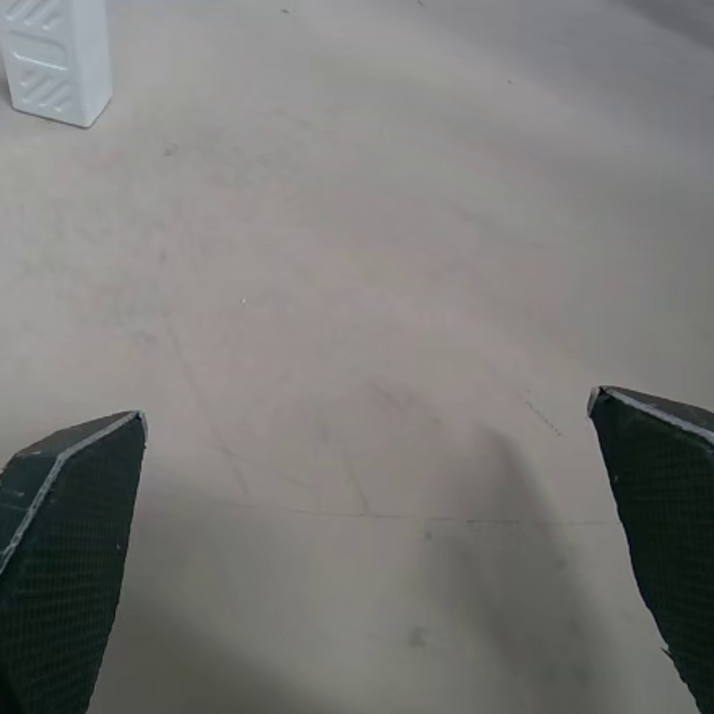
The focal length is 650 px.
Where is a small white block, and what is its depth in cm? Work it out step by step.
Location: (52, 39)
Opposite edges: (5, 63), (109, 63)
Size in the image = 109 - 5 = 104 px
True size ≈ 2.5 cm
Depth = focal length × true size / size in the image = 650 × 2.5 / 104 = 15.6 cm
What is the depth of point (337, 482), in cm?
11.1
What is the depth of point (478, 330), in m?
0.135
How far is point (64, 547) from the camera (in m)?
0.070
